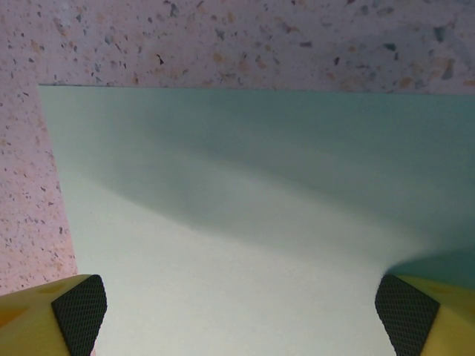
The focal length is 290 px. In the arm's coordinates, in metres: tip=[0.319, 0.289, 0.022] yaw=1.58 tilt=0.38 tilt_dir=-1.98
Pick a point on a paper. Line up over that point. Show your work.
Paper: pixel (241, 219)
Going straight down, the gripper lands at: (257, 263)
Offset right in the picture ≈ -0.006 m
Offset up in the picture ≈ 0.017 m
Picture right, in the arm's axes = (cos(yaw), sin(yaw)) = (cos(1.58), sin(1.58)) = (-0.009, 1.000)
Picture up, in the arm's axes = (-sin(yaw), cos(yaw)) = (-1.000, -0.009)
Move = offset right × picture right + offset up × picture up = -0.006 × (-0.009, 1.000) + 0.017 × (-1.000, -0.009) = (-0.017, -0.006) m
New position = tip + move = (0.319, 0.289) + (-0.017, -0.006) = (0.302, 0.283) m
Distance to move = √((-0.017)² + (-0.006)²) = 0.018 m
Lined up already (within 0.02 m)? 0.018 < 0.02, so yes
